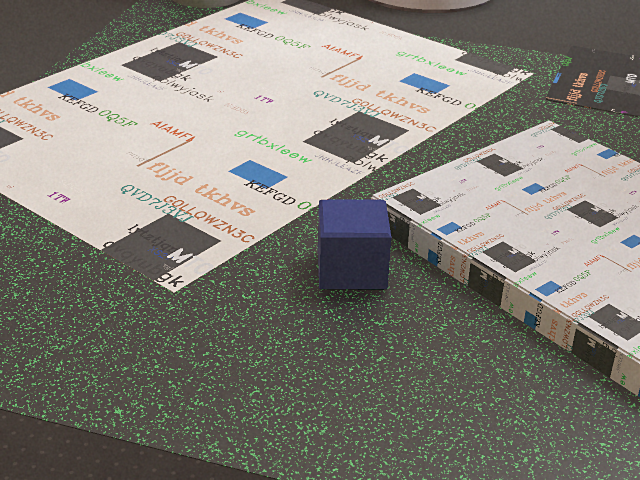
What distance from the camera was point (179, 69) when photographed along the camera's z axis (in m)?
0.609

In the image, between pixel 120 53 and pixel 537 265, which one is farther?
pixel 120 53

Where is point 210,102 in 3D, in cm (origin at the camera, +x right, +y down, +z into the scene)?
(-6.2, -7.8, 57.3)

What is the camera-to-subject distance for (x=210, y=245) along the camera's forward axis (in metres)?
0.453

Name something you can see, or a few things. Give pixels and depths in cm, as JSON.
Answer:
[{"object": "block", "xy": [353, 244], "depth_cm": 41.4}]

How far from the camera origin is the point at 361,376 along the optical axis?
0.382 m

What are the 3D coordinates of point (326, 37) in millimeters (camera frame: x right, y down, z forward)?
(4, -131, 655)

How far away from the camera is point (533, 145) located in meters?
0.507

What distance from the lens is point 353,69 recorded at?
614 mm

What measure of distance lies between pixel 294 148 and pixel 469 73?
0.143 meters

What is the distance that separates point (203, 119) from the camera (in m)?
0.555

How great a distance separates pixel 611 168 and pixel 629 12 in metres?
0.261

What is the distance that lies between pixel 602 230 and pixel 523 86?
0.589 feet

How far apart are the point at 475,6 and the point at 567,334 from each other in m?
0.368

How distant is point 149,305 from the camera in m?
0.416

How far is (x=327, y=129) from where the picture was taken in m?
0.548

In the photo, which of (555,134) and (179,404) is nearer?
(179,404)

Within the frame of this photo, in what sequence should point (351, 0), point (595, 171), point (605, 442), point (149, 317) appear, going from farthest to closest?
1. point (351, 0)
2. point (595, 171)
3. point (149, 317)
4. point (605, 442)
